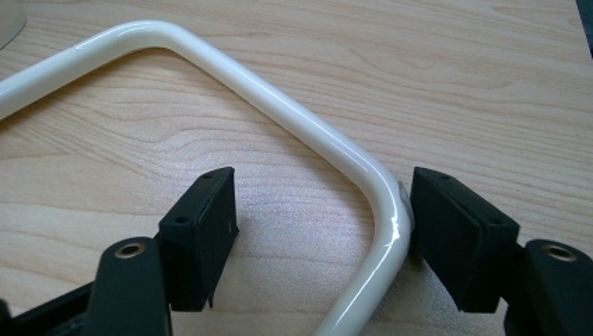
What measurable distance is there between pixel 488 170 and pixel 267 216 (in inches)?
3.49

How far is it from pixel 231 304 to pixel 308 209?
4.1 centimetres

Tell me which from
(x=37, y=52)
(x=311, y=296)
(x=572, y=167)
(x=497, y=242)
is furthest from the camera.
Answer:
(x=37, y=52)

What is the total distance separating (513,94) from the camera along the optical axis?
140 mm

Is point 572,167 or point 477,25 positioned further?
point 477,25

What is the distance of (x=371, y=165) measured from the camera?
0.303ft

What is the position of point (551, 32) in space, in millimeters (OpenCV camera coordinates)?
(138, -73, 163)

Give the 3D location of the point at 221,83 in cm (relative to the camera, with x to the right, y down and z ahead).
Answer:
(-3.5, -4.0, 14.3)

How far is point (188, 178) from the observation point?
0.384 feet

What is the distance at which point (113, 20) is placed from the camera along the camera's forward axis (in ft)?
0.55

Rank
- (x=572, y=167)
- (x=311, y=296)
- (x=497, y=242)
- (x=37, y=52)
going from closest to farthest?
(x=497, y=242)
(x=311, y=296)
(x=572, y=167)
(x=37, y=52)

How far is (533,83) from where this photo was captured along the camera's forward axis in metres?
0.14

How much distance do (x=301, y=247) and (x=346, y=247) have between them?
0.01m

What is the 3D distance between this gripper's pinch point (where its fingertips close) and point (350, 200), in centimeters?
1.3

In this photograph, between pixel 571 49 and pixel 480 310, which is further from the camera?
pixel 571 49

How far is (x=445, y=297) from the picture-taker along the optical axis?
0.317 ft

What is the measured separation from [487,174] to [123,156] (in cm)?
14.5

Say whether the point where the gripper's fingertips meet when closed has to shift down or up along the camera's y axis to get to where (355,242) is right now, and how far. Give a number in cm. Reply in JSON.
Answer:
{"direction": "down", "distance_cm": 1.9}

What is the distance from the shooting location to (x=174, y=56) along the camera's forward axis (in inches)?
6.01

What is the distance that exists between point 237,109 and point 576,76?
163 mm

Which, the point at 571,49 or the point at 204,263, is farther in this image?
the point at 571,49

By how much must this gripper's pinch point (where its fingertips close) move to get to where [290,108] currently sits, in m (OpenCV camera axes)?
(-0.011, -0.030, 0.009)

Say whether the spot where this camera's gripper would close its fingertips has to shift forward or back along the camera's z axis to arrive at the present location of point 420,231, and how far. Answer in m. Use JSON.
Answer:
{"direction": "back", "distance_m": 0.026}

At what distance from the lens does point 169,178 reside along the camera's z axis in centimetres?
11.7

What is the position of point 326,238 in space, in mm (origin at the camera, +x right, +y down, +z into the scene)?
(11, 25, 106)

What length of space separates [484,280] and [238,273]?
70 mm

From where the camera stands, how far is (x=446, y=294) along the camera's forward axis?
9.7 centimetres
